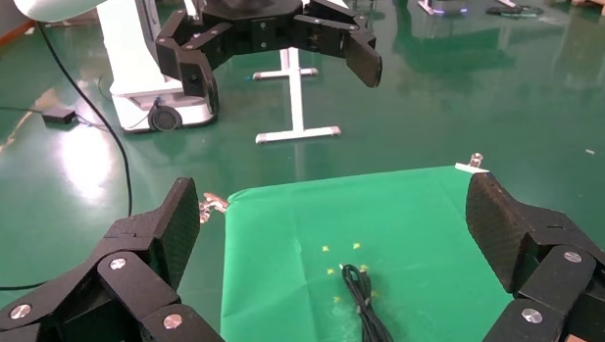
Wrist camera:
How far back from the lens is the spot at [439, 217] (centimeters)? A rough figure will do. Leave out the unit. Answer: 87
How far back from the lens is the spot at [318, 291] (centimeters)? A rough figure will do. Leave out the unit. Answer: 72
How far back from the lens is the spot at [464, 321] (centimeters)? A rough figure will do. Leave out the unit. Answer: 65
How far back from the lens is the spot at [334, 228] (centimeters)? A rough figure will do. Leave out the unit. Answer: 85
